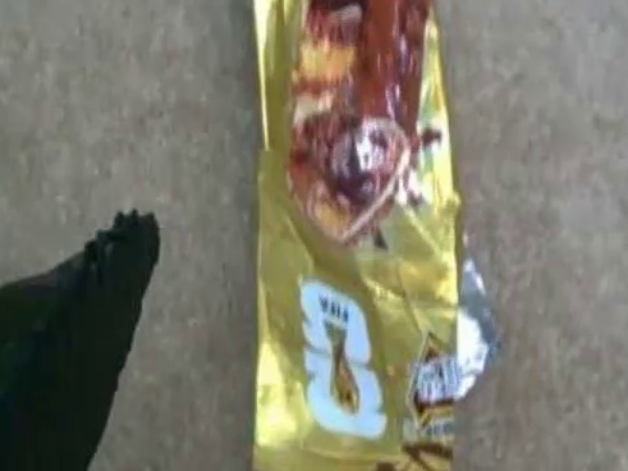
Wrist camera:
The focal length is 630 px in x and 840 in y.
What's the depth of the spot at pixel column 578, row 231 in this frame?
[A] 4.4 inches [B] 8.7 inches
[B] 8.7 inches
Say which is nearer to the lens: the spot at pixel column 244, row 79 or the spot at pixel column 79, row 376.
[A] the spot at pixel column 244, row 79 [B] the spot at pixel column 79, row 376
[B] the spot at pixel column 79, row 376
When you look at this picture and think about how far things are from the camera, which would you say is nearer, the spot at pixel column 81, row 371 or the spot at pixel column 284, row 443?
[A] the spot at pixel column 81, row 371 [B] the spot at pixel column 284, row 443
[A] the spot at pixel column 81, row 371
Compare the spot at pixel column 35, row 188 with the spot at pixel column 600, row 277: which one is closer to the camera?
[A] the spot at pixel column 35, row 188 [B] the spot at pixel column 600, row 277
[A] the spot at pixel column 35, row 188
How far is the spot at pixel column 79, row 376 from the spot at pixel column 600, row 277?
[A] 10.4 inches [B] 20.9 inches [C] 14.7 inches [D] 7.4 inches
[D] 7.4 inches
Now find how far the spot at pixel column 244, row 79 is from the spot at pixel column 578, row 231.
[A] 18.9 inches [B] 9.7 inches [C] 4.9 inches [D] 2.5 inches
[C] 4.9 inches
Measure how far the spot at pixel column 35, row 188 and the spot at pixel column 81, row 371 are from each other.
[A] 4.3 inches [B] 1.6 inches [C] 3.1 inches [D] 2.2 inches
[A] 4.3 inches
